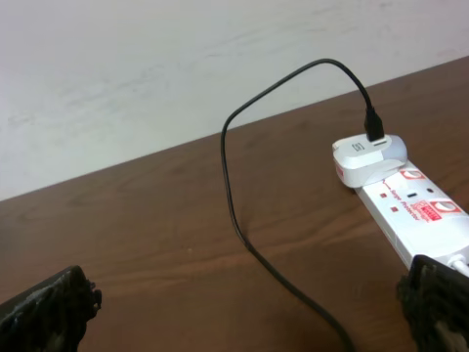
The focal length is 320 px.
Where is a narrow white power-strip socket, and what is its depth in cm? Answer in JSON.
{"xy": [428, 226], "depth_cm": 26.0}
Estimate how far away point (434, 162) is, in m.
0.36
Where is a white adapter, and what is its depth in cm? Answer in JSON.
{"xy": [369, 160], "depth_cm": 31.7}
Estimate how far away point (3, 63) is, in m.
0.52
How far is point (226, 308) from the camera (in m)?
0.28
